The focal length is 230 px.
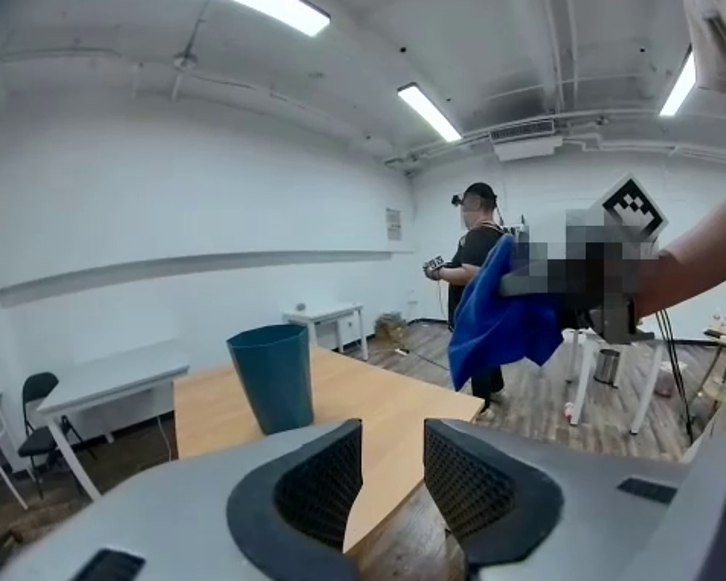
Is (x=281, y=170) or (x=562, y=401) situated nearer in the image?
(x=562, y=401)

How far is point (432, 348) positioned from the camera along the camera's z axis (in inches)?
124.95

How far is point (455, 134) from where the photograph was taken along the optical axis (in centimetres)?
256.6

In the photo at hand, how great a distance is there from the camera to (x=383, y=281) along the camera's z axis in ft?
13.524

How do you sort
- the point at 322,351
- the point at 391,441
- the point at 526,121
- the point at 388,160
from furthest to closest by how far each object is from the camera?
the point at 388,160 > the point at 526,121 > the point at 322,351 > the point at 391,441

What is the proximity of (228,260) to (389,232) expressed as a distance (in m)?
2.726

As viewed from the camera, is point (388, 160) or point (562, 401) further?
point (388, 160)

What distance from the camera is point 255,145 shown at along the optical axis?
2386mm

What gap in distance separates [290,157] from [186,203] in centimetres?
137.1

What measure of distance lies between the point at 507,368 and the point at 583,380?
1.173 m

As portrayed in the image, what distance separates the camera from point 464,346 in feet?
0.687

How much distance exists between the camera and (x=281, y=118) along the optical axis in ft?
8.407

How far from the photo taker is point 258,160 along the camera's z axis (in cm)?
243.6

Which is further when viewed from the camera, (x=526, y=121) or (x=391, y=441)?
(x=526, y=121)

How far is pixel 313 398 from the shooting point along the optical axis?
0.807 m

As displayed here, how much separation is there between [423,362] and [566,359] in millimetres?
1867

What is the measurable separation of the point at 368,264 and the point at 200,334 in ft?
8.518

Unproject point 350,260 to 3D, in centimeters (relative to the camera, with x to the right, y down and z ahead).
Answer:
(-20.2, -47.0, 355.9)

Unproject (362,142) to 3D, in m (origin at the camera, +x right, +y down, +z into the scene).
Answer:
(-0.058, -2.340, 3.364)

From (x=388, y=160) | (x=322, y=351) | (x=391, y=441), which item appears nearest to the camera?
(x=391, y=441)

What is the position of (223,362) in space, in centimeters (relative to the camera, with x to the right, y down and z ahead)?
(-151.9, 74.3, 227.1)

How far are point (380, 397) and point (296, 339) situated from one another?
394mm

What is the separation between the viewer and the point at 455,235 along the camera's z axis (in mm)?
4086
